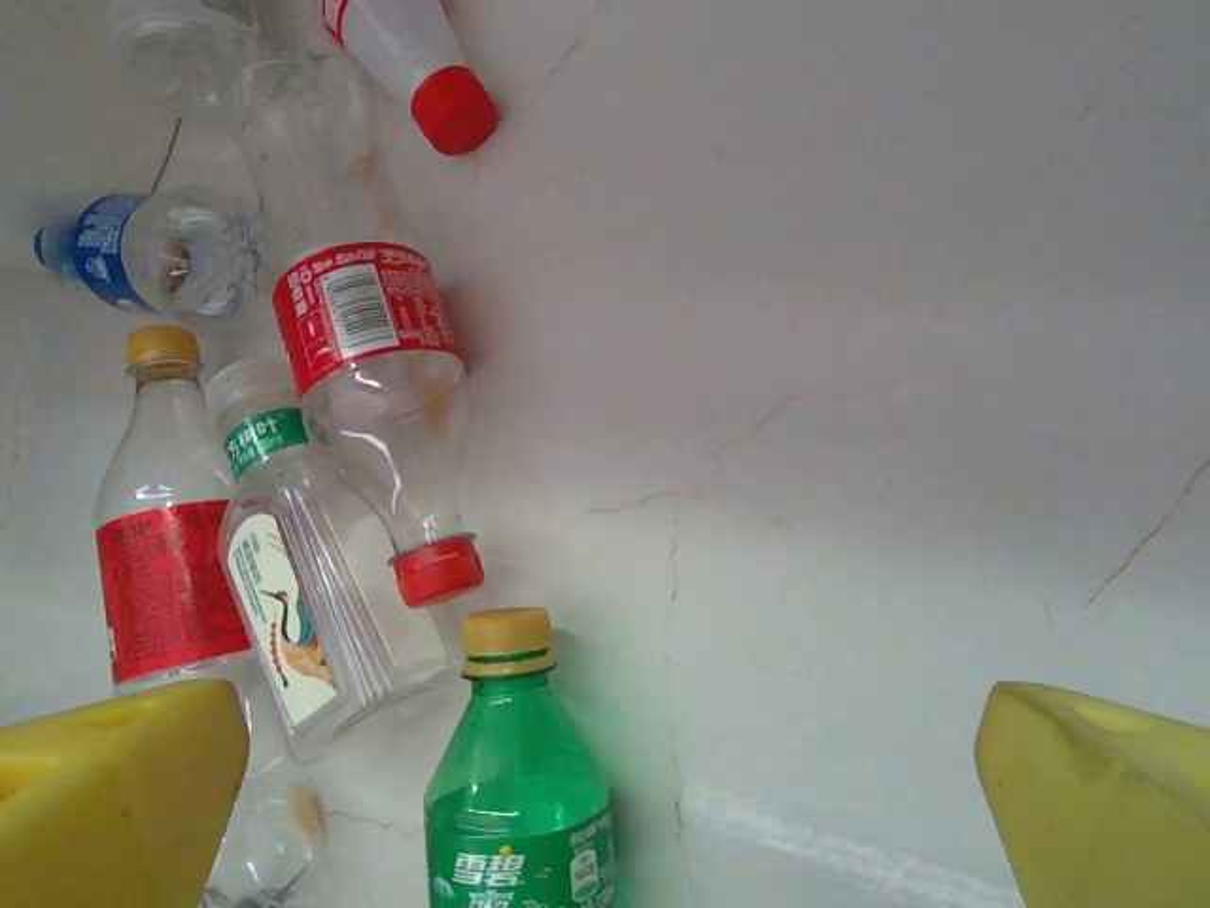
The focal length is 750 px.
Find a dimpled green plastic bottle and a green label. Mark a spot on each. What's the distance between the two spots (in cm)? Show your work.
Dimpled green plastic bottle: at (518, 818), depth: about 22.1 cm
Green label: at (560, 869), depth: about 22.1 cm
Gap in the image plane: about 2.0 cm
Depth gap = 22.1 - 22.1 = 0.0 cm
Straight-line distance = sqrt(gap in the image plane^2 + depth gap^2) = sqrt(2.0^2 + 0.0^2) = 2.0 cm
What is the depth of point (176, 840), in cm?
8.2
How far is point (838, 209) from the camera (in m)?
0.239
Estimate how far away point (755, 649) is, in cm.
24.3
